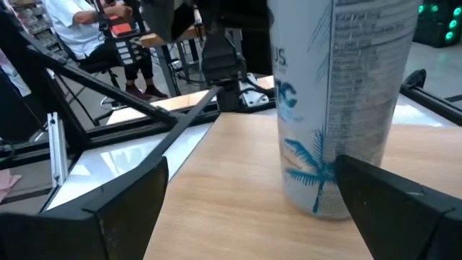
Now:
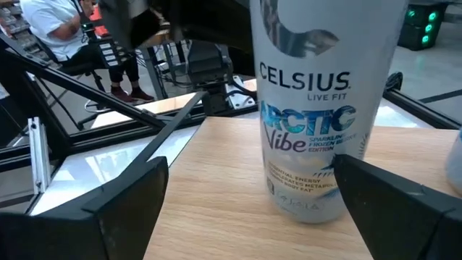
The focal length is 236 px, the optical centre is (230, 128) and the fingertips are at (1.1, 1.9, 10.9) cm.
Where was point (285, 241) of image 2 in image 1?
[303, 241]
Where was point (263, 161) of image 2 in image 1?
[280, 159]
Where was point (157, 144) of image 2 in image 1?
[170, 141]
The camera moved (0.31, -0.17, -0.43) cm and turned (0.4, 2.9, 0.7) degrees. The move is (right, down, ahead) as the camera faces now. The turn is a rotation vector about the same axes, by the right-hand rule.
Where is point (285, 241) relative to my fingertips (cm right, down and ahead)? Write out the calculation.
In image 1: (303, 241)
Lens distortion: small
Corrected for the turn = (303, 241) rotated by (-0.4, -2.9, -0.7) degrees = (292, 241)
Shift in x = 292 - 285 = 7 px, too small to triangulate
Depth ≈ 14.2 cm
Right of the camera = (x - centre x) · depth / focal length = (285 - 230) · 14.2 / 236 = 3.3 cm
Down from the camera = (y - centre y) · depth / focal length = (241 - 128) · 14.2 / 236 = 6.8 cm
Offset = (right, down, depth) - fingertips = (3.3, 6.8, 14.2) - (1.1, 1.9, 10.9) = (2.2, 4.9, 3.3) cm
Between the fingers? no
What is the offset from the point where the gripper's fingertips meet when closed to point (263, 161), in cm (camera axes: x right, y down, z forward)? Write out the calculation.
In image 1: (280, 159)
Lens distortion: small
Corrected for the turn = (280, 159) rotated by (-0.4, -2.9, -0.7) degrees = (268, 160)
Shift in x = 268 - 263 = 5 px, too small to triangulate
Depth ≈ 14.0 cm
Right of the camera = (x - centre x) · depth / focal length = (263 - 230) · 14.0 / 236 = 2.0 cm
Down from the camera = (y - centre y) · depth / focal length = (161 - 128) · 14.0 / 236 = 2.0 cm
Offset = (right, down, depth) - fingertips = (2.0, 2.0, 14.0) - (1.1, 1.9, 10.9) = (0.9, 0.1, 3.1) cm
Between the fingers? no
